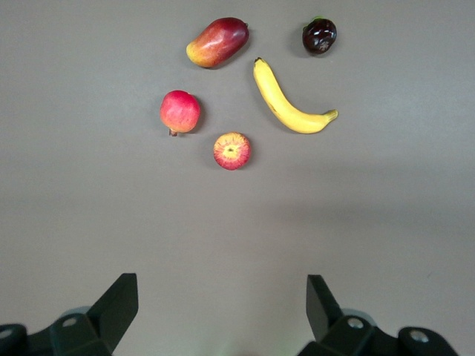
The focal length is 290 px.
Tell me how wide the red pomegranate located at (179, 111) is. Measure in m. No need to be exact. 0.08 metres.
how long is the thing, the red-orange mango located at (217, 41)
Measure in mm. 116 millimetres.
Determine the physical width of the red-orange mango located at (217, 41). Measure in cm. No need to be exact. 7 centimetres.
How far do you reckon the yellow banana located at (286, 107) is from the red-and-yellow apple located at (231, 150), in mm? 133 millimetres.
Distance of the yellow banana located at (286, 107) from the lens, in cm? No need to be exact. 55 centimetres.
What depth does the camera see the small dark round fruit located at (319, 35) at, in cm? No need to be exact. 51 centimetres.
